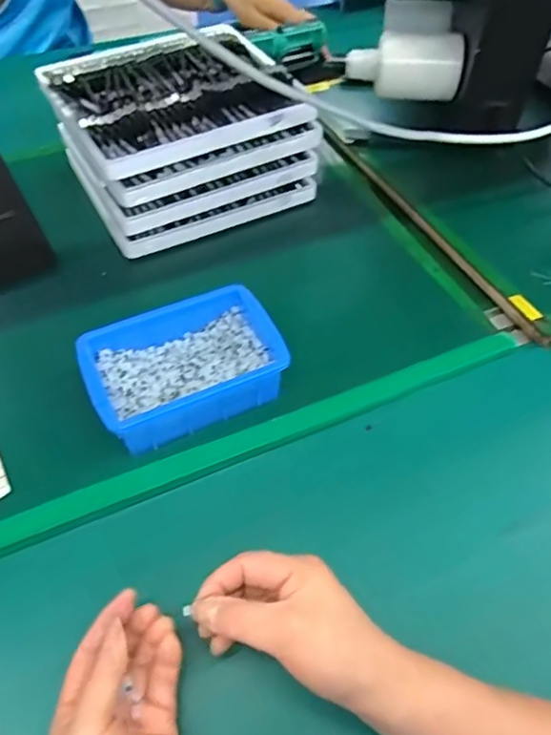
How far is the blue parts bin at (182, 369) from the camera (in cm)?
46.1
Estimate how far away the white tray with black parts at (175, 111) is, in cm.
56.9
